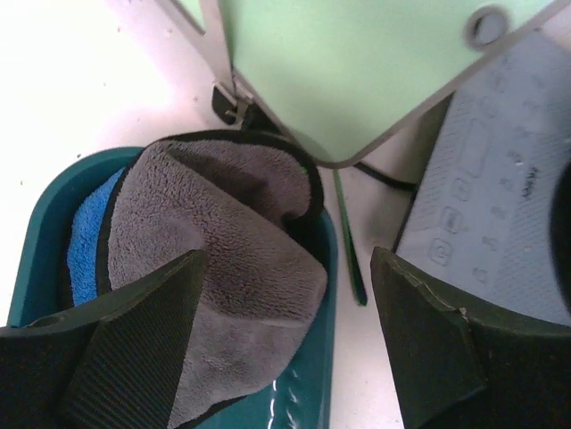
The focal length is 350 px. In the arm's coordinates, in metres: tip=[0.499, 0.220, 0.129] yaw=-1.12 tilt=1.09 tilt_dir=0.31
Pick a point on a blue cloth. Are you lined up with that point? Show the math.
Blue cloth: at (87, 219)
Going straight down, the gripper lands at: (262, 262)
Offset right in the image ≈ -0.089 m
Offset up in the image ≈ 0.023 m
Image right, in the arm's axes = (cos(yaw), sin(yaw)) = (cos(-1.12), sin(-1.12)) = (0.436, -0.900)
Image up, in the arm's axes = (-sin(yaw), cos(yaw)) = (0.900, 0.436)
Move = offset right * image right + offset up * image up = -0.089 * (0.436, -0.900) + 0.023 * (0.900, 0.436) = (-0.018, 0.090) m
Goal = tip + move = (0.499, 0.220) + (-0.018, 0.090) = (0.481, 0.310) m
Distance to move = sqrt((-0.018)^2 + 0.090^2) = 0.092 m
Lined up (within 0.02 m)? 0.092 >= 0.02, so no
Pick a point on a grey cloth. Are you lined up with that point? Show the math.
Grey cloth: at (217, 197)
Going straight down, the gripper lands at: (262, 262)
Offset right in the image ≈ -0.024 m
Offset up in the image ≈ 0.031 m
Image right, in the arm's axes = (cos(yaw), sin(yaw)) = (cos(-1.12), sin(-1.12)) = (0.436, -0.900)
Image up, in the arm's axes = (-sin(yaw), cos(yaw)) = (0.900, 0.436)
Move = offset right * image right + offset up * image up = -0.024 * (0.436, -0.900) + 0.031 * (0.900, 0.436) = (0.017, 0.035) m
Goal = tip + move = (0.499, 0.220) + (0.017, 0.035) = (0.516, 0.255) m
Distance to move = sqrt(0.017^2 + 0.035^2) = 0.039 m
Lined up (within 0.02 m)? 0.039 >= 0.02, so no
